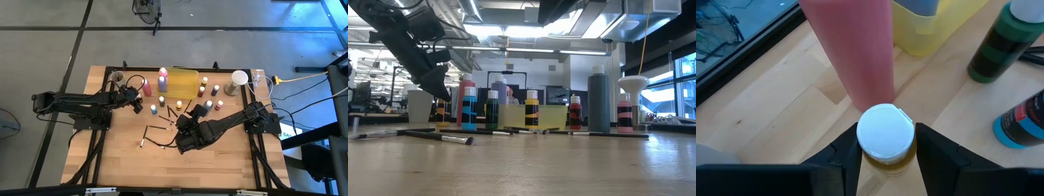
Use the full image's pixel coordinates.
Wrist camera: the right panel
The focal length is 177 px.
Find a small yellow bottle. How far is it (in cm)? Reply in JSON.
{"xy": [885, 135], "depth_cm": 8.0}
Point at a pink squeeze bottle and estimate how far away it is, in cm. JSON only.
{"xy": [854, 49], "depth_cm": 10.6}
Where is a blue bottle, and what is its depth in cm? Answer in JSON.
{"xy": [1022, 122], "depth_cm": 12.9}
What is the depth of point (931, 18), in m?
0.165
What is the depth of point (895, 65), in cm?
20.8
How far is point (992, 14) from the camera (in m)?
0.219
